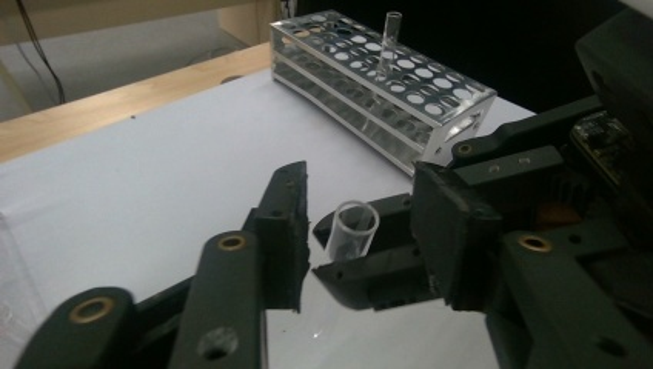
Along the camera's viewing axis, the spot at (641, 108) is 3in out.
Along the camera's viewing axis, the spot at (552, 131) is 5in out.
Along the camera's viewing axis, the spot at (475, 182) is 5in out.
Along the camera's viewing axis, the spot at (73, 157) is 12in out.
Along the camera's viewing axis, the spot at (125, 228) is 10in out.
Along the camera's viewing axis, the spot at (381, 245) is 6in out.
